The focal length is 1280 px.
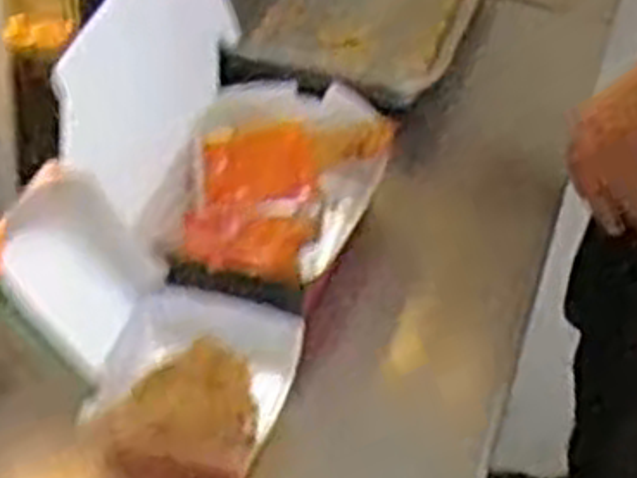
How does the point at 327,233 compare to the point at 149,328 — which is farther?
the point at 327,233

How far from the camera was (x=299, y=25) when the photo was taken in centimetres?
113.4

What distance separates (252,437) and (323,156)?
0.795 ft

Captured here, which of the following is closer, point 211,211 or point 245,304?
point 245,304

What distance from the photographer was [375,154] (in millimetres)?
965

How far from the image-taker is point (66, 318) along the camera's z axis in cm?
74.2

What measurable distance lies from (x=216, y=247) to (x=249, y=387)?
0.098 m

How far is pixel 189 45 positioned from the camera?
0.953 meters

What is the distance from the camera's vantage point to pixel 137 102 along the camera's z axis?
0.871 metres

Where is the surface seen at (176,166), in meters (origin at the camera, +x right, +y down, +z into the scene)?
(-0.101, -0.051, 0.921)

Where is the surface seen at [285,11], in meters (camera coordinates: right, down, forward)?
(-0.029, -0.201, 1.143)

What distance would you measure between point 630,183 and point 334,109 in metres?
0.233

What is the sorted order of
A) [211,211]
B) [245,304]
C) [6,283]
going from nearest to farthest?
[6,283] → [245,304] → [211,211]

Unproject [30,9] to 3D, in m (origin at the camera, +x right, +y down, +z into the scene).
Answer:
(-0.196, -0.156, 0.885)

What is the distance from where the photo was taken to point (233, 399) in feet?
2.659

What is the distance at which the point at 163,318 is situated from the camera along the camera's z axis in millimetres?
838

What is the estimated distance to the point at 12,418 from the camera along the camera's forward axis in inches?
33.31

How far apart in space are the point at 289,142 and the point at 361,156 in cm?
5.8

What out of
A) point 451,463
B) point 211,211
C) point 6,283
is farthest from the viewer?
point 451,463

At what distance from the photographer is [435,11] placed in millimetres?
1154

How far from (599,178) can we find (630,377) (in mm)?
688

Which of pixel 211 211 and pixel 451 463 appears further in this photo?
pixel 451 463

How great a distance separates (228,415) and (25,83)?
0.275 m
